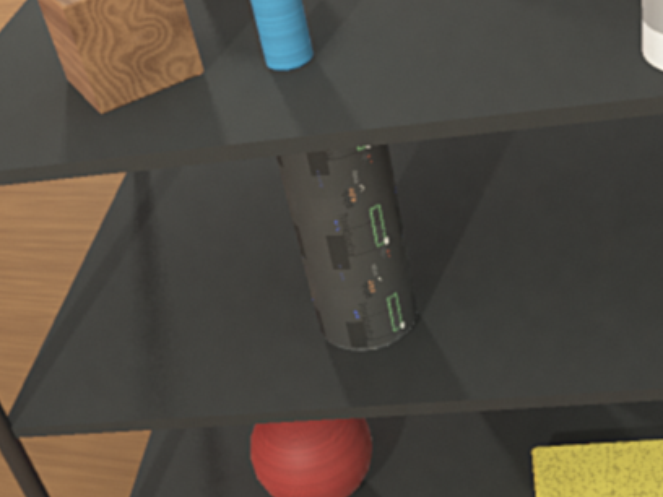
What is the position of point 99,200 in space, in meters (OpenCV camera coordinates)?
(-0.234, -0.048, 1.027)

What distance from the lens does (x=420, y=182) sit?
25.41 inches

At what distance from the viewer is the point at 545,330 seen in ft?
1.682

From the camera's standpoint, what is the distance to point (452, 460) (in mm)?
655

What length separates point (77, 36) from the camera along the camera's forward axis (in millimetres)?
434

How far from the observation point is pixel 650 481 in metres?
0.577

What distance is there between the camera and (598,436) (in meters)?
0.648

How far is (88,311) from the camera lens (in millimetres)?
600

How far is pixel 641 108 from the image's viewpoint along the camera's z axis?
1.256ft

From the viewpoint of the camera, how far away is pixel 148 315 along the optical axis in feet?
1.919

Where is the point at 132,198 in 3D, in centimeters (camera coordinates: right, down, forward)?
(-13.6, -3.4, 69.6)
